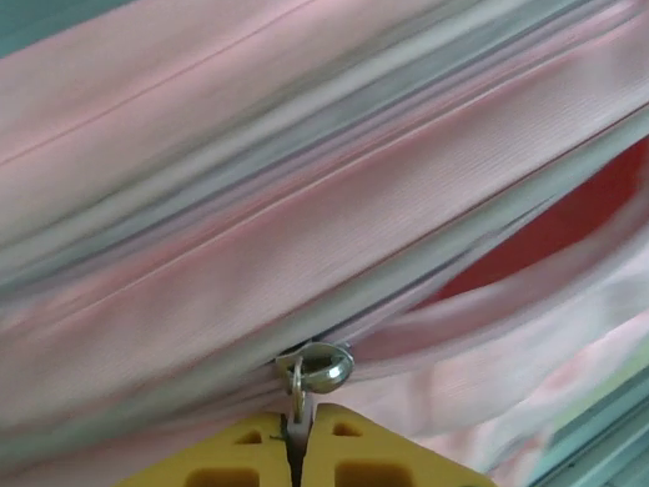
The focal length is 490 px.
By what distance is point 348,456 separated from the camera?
0.072m

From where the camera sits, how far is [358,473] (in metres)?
0.071

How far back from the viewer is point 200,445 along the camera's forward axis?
0.247ft

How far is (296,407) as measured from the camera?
8.5cm

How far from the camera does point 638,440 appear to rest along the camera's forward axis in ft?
1.034

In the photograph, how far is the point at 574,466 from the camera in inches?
11.56

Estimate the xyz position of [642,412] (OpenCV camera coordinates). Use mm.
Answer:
(205, 109, 325)

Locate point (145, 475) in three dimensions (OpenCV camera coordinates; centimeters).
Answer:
(-2.5, 3.3, 6.6)

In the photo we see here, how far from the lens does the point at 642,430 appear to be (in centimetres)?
31.7

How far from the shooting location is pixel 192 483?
0.067 meters

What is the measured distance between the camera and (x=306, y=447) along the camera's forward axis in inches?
2.91
